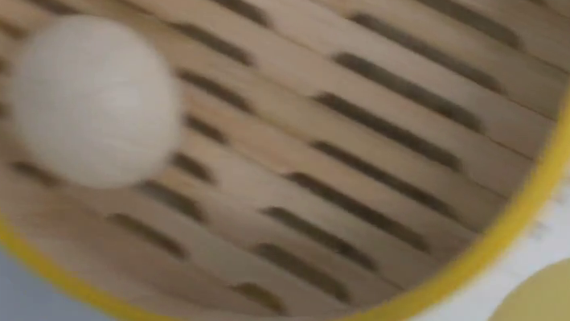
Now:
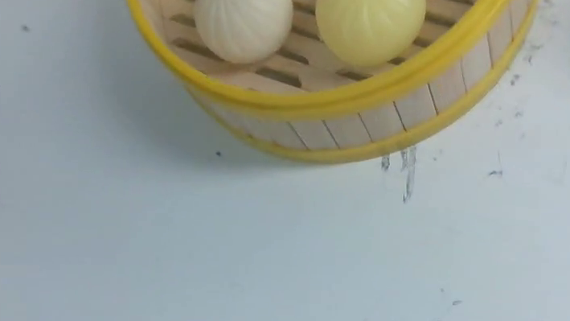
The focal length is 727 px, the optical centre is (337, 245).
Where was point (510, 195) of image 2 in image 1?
out of view
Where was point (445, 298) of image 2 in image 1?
out of view
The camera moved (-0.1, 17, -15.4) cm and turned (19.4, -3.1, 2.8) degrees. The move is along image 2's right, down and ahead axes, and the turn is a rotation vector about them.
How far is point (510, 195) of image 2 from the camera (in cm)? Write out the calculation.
Match in image 1: out of view, so can't triangulate
Depth by eye ≈ 37.6 cm
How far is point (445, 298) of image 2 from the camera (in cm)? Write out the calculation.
Match in image 1: out of view, so can't triangulate
Depth by eye ≈ 37.3 cm
